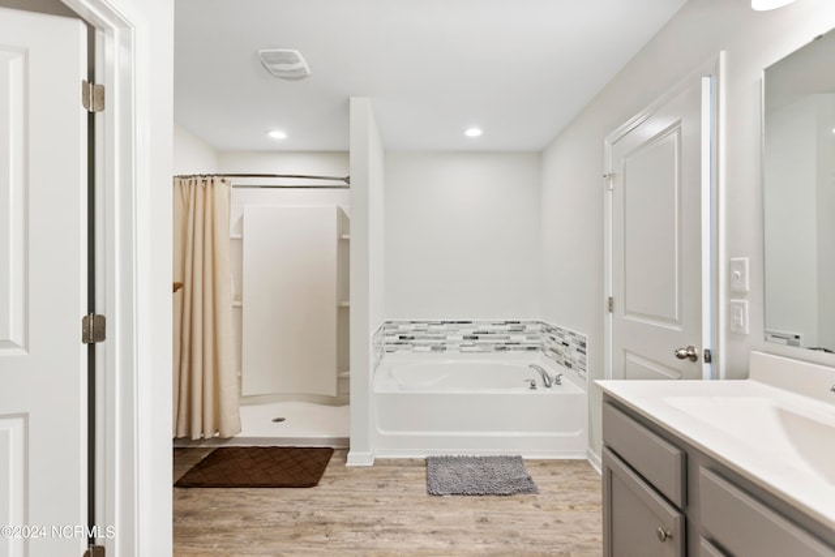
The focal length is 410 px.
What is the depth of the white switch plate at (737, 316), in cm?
144.6
